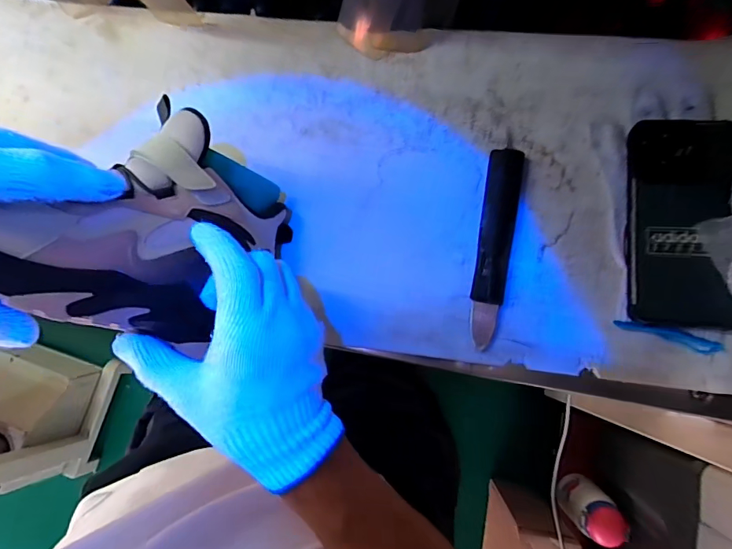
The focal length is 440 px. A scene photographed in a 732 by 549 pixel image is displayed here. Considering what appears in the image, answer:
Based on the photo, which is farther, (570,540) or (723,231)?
(570,540)

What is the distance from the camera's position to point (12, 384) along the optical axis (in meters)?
0.978

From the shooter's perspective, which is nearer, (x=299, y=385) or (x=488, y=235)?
(x=299, y=385)

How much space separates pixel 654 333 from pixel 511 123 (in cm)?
21.3

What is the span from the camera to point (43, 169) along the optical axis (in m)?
0.229

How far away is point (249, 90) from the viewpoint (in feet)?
1.370

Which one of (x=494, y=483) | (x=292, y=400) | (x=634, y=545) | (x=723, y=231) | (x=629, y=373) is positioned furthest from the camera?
(x=494, y=483)

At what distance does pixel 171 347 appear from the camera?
0.962ft

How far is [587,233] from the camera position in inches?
14.59

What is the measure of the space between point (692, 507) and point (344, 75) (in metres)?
0.663

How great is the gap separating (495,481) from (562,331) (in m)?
0.765

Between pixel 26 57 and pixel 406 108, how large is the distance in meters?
0.392

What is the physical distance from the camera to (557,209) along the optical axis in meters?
0.378

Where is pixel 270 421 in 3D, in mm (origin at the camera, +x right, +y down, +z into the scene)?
(-60, 92, 276)

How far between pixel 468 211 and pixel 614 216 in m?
0.118

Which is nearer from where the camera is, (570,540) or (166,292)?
(166,292)

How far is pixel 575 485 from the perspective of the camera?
0.840m

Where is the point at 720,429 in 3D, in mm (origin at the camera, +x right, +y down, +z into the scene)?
(326, 142, 405)

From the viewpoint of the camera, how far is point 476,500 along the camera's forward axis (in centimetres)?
103.6

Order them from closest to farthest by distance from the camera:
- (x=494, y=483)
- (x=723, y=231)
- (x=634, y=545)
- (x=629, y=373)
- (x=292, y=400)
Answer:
(x=292, y=400), (x=723, y=231), (x=629, y=373), (x=634, y=545), (x=494, y=483)

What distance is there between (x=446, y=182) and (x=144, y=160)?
0.241 meters

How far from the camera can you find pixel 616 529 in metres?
0.735

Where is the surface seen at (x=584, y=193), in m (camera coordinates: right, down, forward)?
(0.185, -0.069, 0.373)
